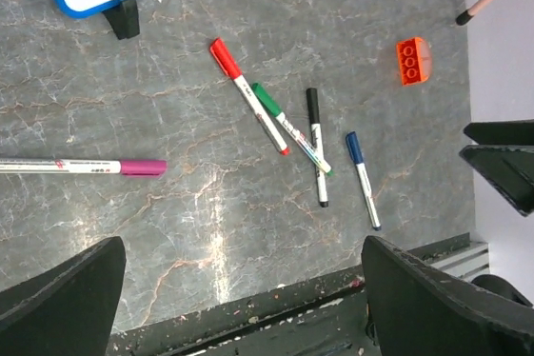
Q: What's the lateral misalignment of the green marker at pixel (263,95) relative to the jaws? Give it in cm. Roughly is fine.
A: 2 right
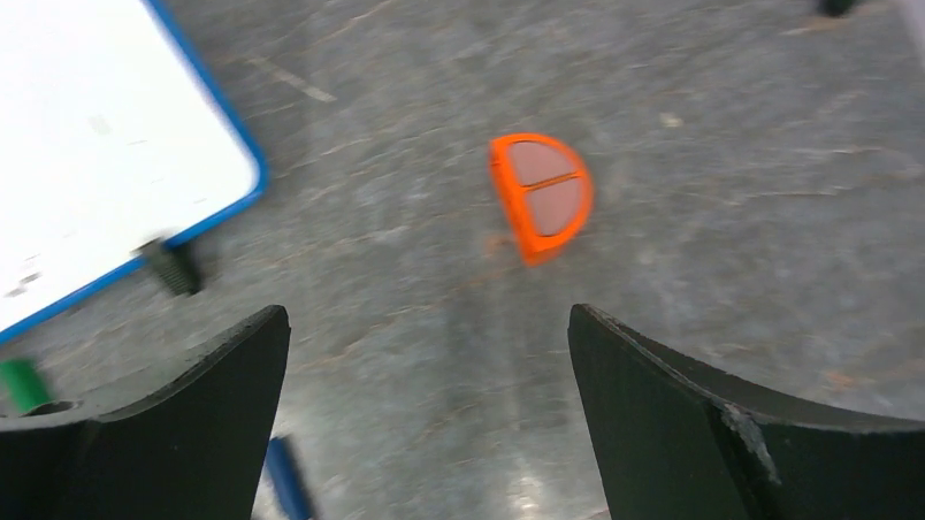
Q: What's the lateral misalignment of the whiteboard at pixel (106,161) relative to the jaws? Give it in cm. Roughly is fine.
A: 16 left
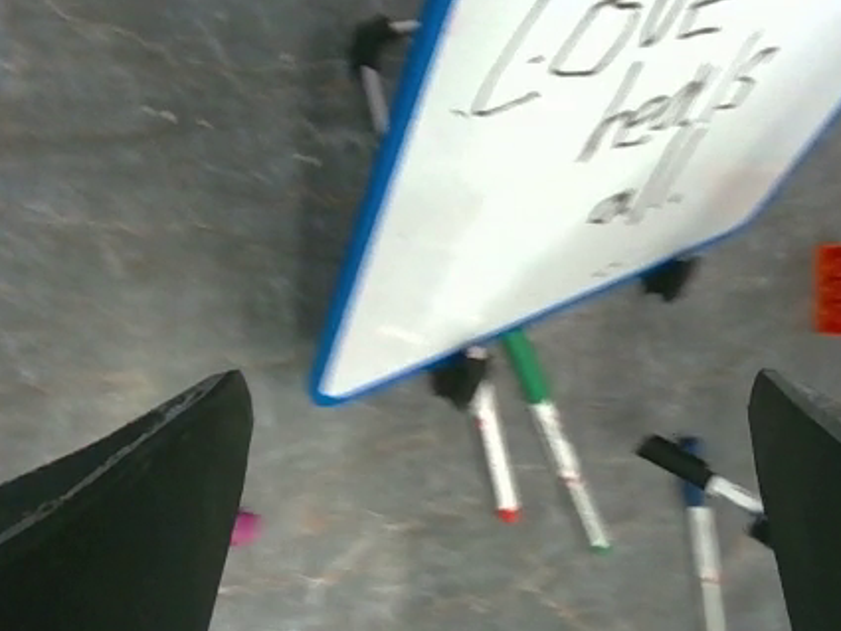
Q: What's the lateral misalignment of the whiteboard at pixel (648,48) relative to the jaws? Give it in cm. Roughly is fine.
A: 5 right
